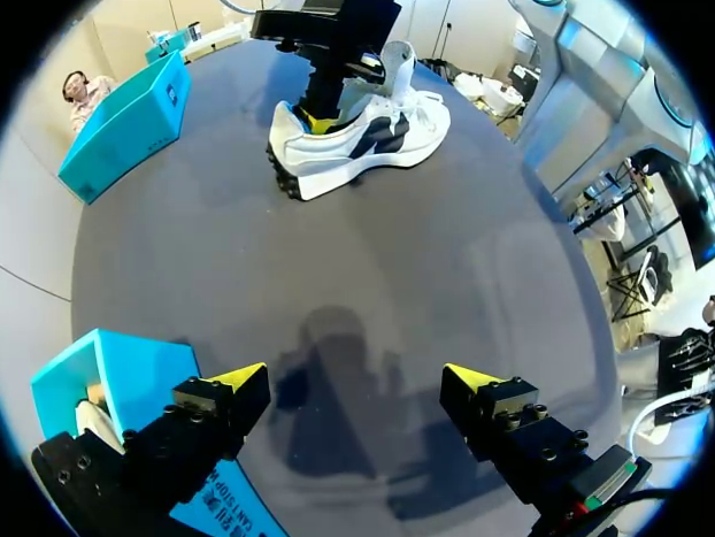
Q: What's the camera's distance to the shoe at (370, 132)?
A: approximately 9.8 in
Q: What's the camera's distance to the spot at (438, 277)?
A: approximately 10.9 in
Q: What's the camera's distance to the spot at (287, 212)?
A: approximately 11.5 in
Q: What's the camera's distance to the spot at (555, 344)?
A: approximately 10.1 in
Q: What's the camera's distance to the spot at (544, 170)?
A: approximately 22.2 in
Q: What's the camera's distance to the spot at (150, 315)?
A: approximately 9.1 in
